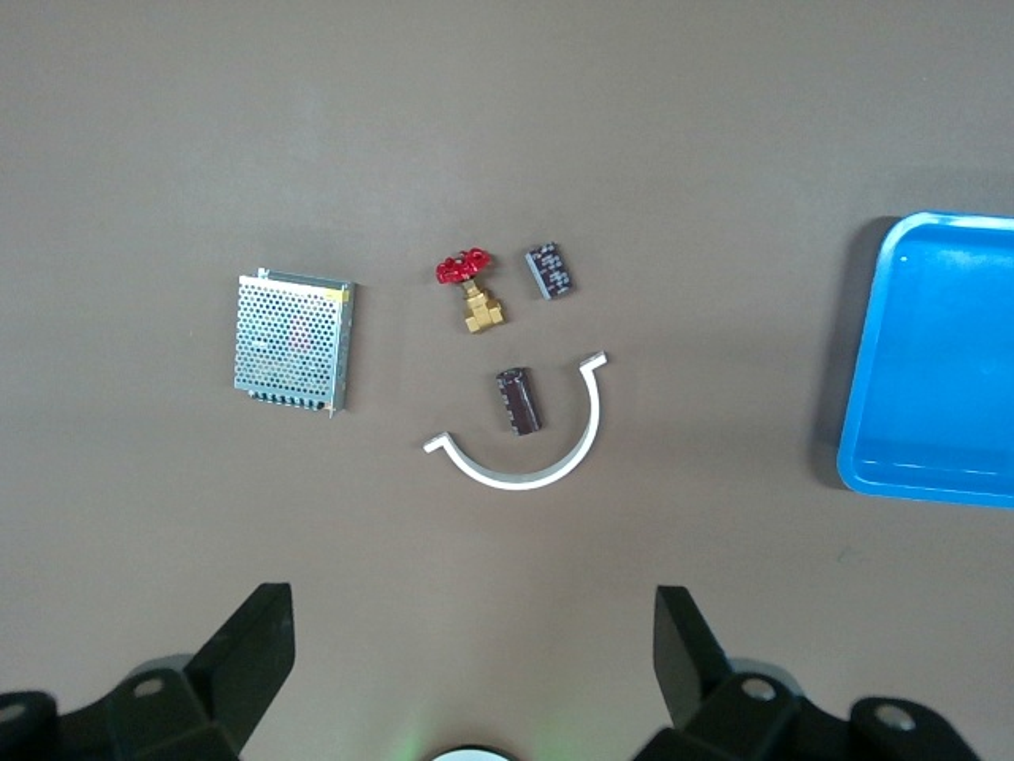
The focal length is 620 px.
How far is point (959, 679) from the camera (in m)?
0.654
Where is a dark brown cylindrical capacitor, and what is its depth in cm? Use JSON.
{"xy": [518, 397], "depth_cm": 59.4}
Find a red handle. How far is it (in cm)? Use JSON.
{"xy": [461, 267], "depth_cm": 55.6}
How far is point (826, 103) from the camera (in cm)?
54.6
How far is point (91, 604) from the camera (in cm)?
69.5
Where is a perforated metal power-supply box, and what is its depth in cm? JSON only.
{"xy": [292, 340], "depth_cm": 58.3}
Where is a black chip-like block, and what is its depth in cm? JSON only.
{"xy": [548, 268], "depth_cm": 56.4}
